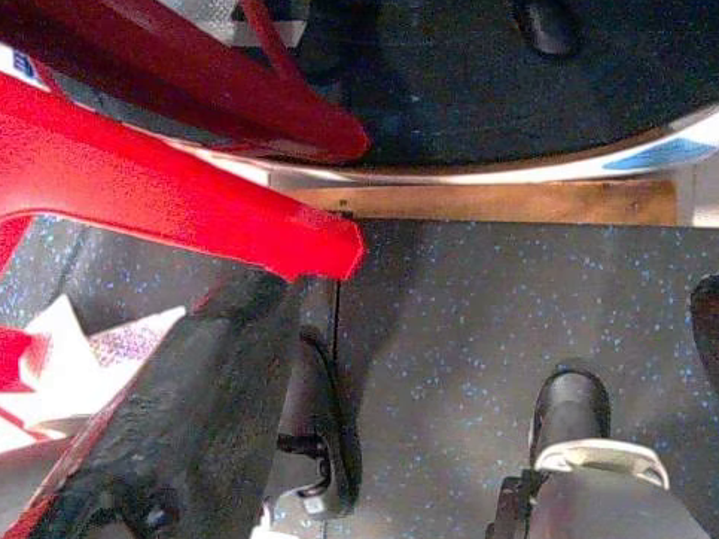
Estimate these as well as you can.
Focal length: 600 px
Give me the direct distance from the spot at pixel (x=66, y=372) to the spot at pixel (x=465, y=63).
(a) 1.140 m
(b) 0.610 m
(b)
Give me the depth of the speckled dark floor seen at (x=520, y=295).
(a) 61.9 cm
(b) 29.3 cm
(a)
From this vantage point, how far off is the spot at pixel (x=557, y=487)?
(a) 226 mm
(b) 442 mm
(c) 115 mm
(a)
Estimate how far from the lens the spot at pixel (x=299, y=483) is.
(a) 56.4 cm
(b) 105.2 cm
(a)
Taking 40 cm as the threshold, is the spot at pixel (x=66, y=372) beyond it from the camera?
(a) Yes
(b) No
(a)
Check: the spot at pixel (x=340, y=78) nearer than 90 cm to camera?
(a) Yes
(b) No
(a)
